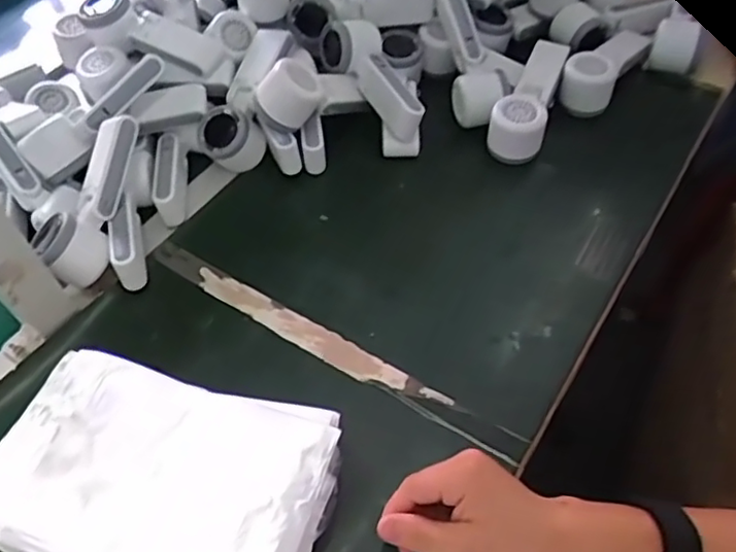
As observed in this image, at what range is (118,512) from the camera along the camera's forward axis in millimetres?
446

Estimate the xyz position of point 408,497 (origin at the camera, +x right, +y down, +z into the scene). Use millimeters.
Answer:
(28, 151, 441)

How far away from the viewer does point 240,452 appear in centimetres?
47.4

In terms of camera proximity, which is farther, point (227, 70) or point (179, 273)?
point (227, 70)

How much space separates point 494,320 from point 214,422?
349 mm

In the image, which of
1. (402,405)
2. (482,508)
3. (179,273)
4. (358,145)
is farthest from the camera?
(358,145)

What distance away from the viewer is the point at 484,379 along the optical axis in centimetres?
74.6

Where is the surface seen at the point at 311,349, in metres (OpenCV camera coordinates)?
(-0.050, 0.066, 0.582)

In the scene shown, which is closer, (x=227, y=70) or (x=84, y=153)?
(x=84, y=153)

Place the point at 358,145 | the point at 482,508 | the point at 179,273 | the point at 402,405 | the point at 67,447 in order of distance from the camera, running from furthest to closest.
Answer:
the point at 358,145 → the point at 179,273 → the point at 402,405 → the point at 67,447 → the point at 482,508

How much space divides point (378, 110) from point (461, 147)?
0.099 metres

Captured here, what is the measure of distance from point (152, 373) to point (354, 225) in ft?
0.937

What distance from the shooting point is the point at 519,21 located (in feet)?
2.664

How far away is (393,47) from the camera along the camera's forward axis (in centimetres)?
74.6

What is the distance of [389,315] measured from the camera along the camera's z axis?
0.738 metres

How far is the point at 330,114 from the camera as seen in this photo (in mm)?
717

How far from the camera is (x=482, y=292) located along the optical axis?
71.1 centimetres

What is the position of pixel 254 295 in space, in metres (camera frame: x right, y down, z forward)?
(-0.108, 0.018, 0.613)

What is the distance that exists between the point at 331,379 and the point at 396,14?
44.1 centimetres

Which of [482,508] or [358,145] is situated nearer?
[482,508]

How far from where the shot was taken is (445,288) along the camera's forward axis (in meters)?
0.715

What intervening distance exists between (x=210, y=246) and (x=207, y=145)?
114mm

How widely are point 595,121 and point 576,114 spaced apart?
0.078 feet
